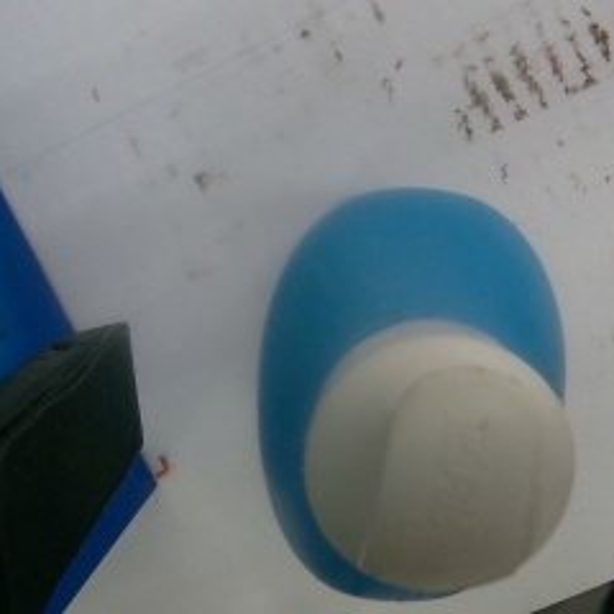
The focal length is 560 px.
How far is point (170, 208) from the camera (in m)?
0.247
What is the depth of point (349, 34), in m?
0.234
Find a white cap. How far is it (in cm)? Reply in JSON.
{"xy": [441, 456], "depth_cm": 5.8}
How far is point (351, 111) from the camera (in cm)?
23.9
